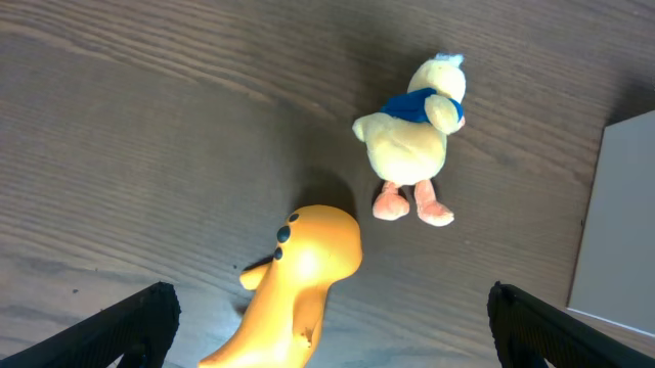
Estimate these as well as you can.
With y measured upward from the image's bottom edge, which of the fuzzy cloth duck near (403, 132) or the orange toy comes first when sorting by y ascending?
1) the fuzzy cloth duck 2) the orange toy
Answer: 2
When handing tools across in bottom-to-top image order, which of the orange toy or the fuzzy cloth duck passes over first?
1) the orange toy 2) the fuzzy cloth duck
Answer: 1
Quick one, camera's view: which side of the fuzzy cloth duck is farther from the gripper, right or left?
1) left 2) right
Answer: 2
